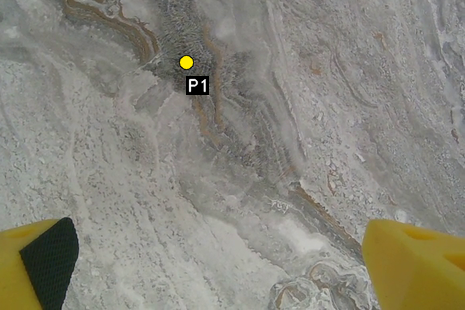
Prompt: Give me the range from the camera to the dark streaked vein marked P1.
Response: about 18.1 cm

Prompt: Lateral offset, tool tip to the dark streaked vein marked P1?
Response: left by 1.8 cm

